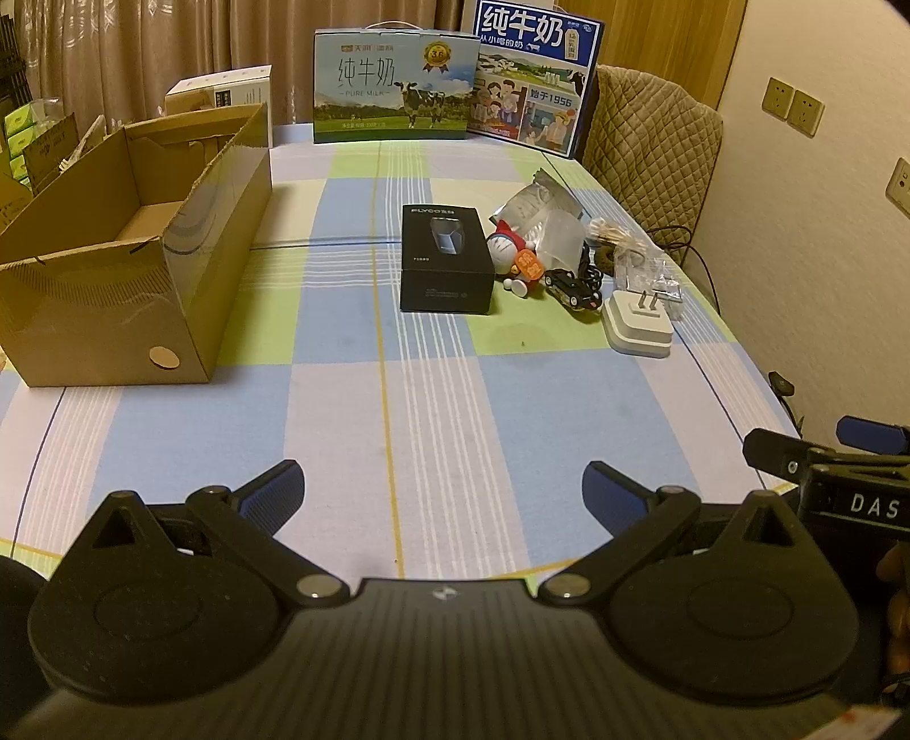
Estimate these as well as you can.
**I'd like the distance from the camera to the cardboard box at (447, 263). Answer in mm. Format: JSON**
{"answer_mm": 348}

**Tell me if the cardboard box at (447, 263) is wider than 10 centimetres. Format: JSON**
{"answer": false}

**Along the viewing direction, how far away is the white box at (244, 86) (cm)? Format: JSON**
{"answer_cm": 50.8}

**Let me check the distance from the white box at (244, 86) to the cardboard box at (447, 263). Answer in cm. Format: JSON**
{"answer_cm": 49.6}

